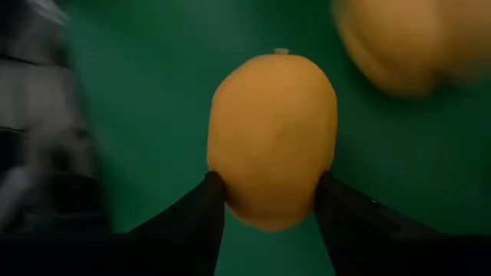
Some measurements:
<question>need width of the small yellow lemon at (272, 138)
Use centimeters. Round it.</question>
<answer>~5 centimeters</answer>
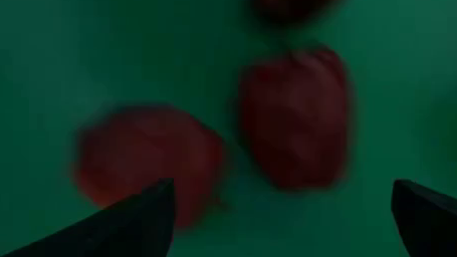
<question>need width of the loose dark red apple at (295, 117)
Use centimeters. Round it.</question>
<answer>~6 centimeters</answer>
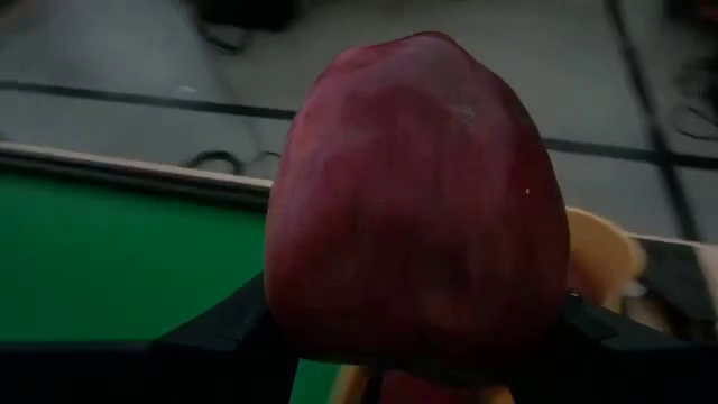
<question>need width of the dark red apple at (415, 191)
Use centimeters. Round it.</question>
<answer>~6 centimeters</answer>
